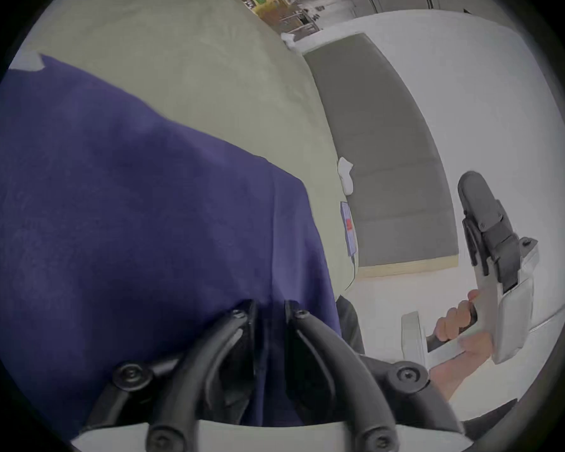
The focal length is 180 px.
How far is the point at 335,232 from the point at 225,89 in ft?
1.210

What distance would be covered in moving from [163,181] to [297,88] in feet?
1.652

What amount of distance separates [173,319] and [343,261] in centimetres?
43.6

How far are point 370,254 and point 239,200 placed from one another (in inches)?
22.32

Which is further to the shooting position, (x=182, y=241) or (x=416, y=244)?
(x=416, y=244)

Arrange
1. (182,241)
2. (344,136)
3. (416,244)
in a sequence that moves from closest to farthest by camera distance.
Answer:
1. (182,241)
2. (416,244)
3. (344,136)

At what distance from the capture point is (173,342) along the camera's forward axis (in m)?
0.072

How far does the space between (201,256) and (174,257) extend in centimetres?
1.7

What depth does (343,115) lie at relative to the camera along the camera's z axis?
0.607 metres

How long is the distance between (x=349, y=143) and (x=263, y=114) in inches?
18.82

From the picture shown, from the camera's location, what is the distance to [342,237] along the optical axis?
47.0cm

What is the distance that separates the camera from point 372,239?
1.865 ft

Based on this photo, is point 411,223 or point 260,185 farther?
point 411,223

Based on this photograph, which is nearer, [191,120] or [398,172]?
[191,120]

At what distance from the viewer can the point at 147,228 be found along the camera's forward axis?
7.6cm

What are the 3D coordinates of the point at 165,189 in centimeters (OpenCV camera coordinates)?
(-6.6, -2.1, 8.7)

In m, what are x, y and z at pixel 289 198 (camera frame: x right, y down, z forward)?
(0.007, -0.027, 0.178)

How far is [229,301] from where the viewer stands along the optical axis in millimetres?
102

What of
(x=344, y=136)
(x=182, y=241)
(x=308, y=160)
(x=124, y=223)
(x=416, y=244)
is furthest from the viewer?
(x=344, y=136)

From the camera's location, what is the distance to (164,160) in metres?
0.088

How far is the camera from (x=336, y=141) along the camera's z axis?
2.068 feet

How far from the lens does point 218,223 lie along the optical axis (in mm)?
112

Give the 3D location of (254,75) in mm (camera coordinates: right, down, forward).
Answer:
(-44, -254, 232)
